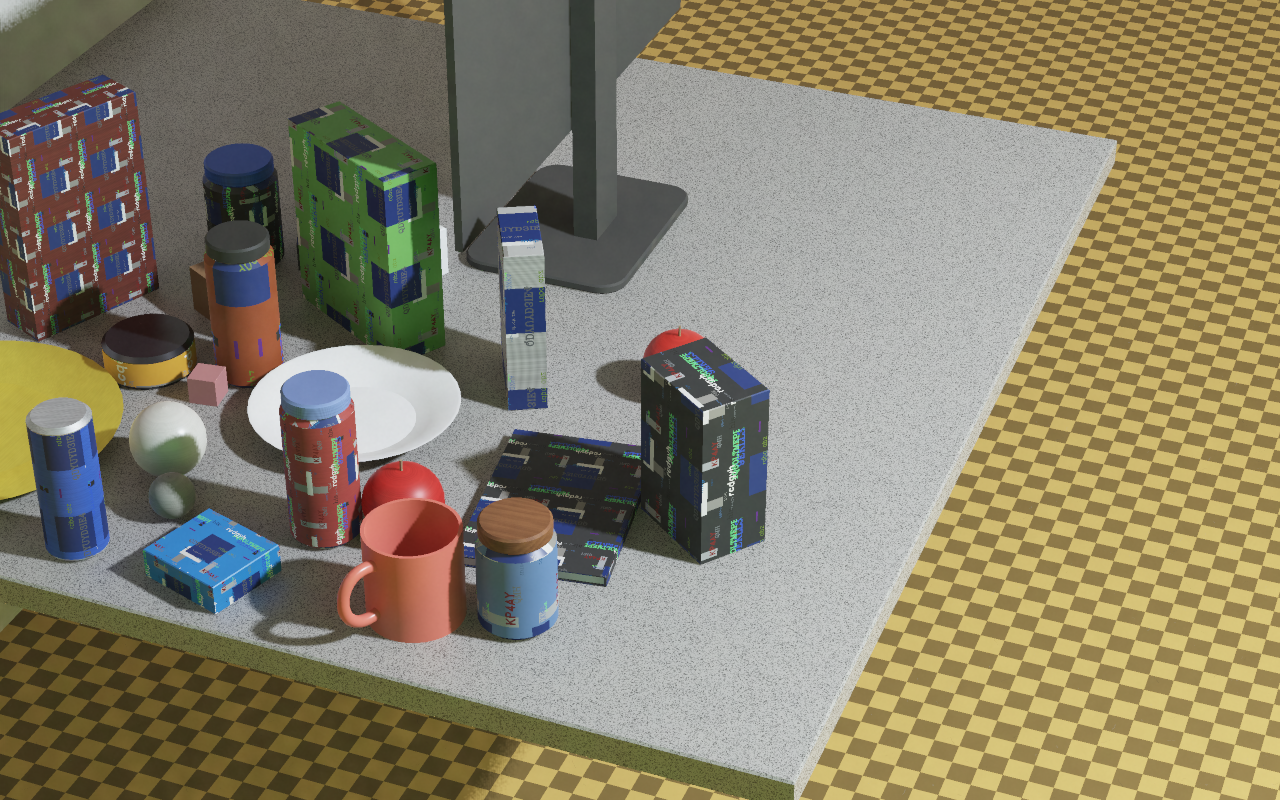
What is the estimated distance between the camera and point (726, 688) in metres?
1.969

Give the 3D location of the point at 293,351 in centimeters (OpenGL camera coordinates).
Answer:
(-32.6, 4.6, -237.8)

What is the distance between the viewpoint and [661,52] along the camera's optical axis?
4.316 metres

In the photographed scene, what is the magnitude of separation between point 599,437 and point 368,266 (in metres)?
0.274

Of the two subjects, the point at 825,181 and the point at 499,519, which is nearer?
the point at 499,519

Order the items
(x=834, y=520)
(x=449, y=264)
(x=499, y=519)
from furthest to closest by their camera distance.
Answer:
(x=449, y=264), (x=834, y=520), (x=499, y=519)

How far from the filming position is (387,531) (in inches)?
80.38

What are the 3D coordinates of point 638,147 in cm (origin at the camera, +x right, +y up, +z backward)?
(-0.2, 27.2, -272.0)

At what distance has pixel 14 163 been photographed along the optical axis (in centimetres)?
228.8

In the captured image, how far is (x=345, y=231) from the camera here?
2.339 metres

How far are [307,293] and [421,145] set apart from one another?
336mm

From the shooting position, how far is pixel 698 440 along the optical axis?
80.22 inches

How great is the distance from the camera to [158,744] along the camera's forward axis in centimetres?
283.3

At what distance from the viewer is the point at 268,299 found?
89.83 inches

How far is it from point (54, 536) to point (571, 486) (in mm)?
436

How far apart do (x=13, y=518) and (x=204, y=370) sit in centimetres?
23.7

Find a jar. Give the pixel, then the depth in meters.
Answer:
[243,301], 2.267 meters

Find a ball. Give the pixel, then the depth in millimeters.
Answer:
(167, 438), 2163 millimeters

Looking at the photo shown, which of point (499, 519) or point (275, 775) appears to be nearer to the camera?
point (499, 519)
